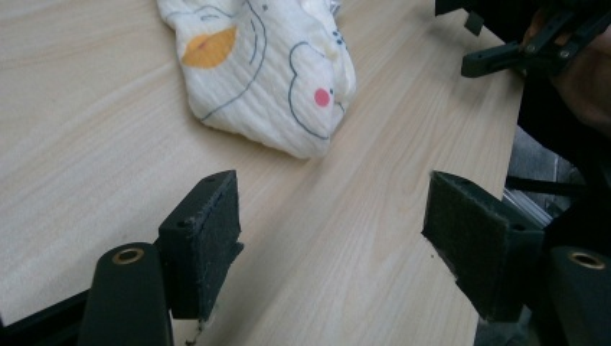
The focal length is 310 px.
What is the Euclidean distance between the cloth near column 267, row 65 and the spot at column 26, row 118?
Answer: 10.8 centimeters
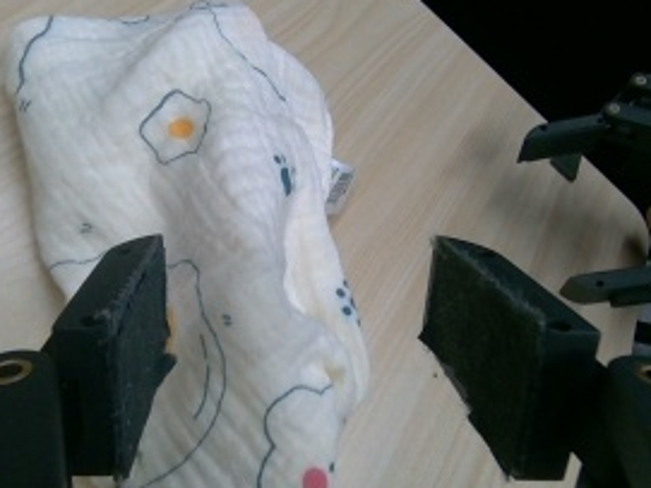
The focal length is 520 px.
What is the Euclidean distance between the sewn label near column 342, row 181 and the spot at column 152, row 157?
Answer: 10.7 centimeters
